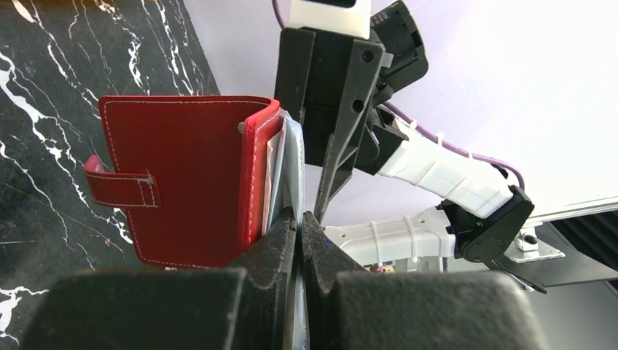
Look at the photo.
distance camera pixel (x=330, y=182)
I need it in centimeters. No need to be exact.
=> 21
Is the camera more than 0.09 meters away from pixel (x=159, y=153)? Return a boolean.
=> True
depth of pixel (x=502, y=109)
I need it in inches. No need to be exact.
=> 26
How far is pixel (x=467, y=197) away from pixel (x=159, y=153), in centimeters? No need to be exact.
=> 37
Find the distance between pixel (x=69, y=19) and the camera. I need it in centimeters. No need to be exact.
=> 27
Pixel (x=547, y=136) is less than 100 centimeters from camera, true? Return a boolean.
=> True
